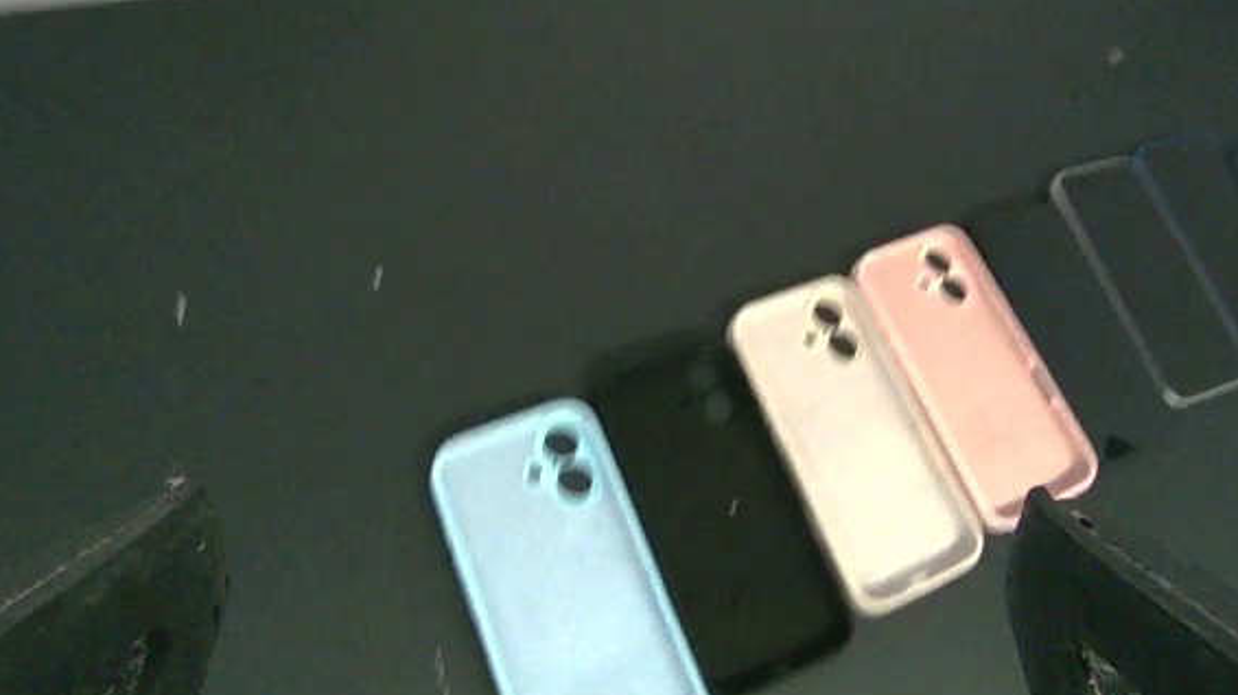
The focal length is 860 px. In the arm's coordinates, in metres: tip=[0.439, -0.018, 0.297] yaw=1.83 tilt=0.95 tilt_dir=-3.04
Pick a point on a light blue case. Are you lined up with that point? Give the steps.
Light blue case: pixel (589, 654)
Where the gripper would land, going straight down: (464, 650)
Error right in the image ≈ 0.051 m
Error up in the image ≈ 0.000 m
Image right, in the arm's axes = (cos(yaw), sin(yaw)) = (cos(1.83), sin(1.83)) = (-0.256, 0.967)
Image up, in the arm's axes = (-sin(yaw), cos(yaw)) = (-0.967, -0.256)
Move = error right × image right + error up × image up = 0.051 × (-0.256, 0.967) + 0.000 × (-0.967, -0.256) = (-0.013, 0.049) m
Goal = tip + move = (0.439, -0.018) + (-0.013, 0.049) = (0.426, 0.031) m
Distance to move = √((-0.013)² + 0.049²) = 0.051 m
Lined up (within 0.02 m)? 0.051 ≥ 0.02, so no
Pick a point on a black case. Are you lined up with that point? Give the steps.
Black case: pixel (757, 597)
Where the gripper would land, going straight down: (464, 650)
Error right in the image ≈ 0.124 m
Error up in the image ≈ 0.024 m
Image right, in the arm's axes = (cos(yaw), sin(yaw)) = (cos(1.83), sin(1.83)) = (-0.256, 0.967)
Image up, in the arm's axes = (-sin(yaw), cos(yaw)) = (-0.967, -0.256)
Move = error right × image right + error up × image up = 0.124 × (-0.256, 0.967) + 0.024 × (-0.967, -0.256) = (-0.055, 0.114) m
Goal = tip + move = (0.439, -0.018) + (-0.055, 0.114) = (0.384, 0.096) m
Distance to move = √((-0.055)² + 0.114²) = 0.127 m
Lined up (within 0.02 m)? 0.127 ≥ 0.02, so no
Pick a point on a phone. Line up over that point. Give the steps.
Phone: pixel (900, 532)
Where the gripper would land, going straight down: (464, 650)
Error right in the image ≈ 0.197 m
Error up in the image ≈ 0.054 m
Image right, in the arm's axes = (cos(yaw), sin(yaw)) = (cos(1.83), sin(1.83)) = (-0.256, 0.967)
Image up, in the arm's axes = (-sin(yaw), cos(yaw)) = (-0.967, -0.256)
Move = error right × image right + error up × image up = 0.197 × (-0.256, 0.967) + 0.054 × (-0.967, -0.256) = (-0.103, 0.177) m
Goal = tip + move = (0.439, -0.018) + (-0.103, 0.177) = (0.336, 0.159) m
Distance to move = √((-0.103)² + 0.177²) = 0.205 m
Lined up to begin with (within 0.02 m)? 0.205 ≥ 0.02, so no
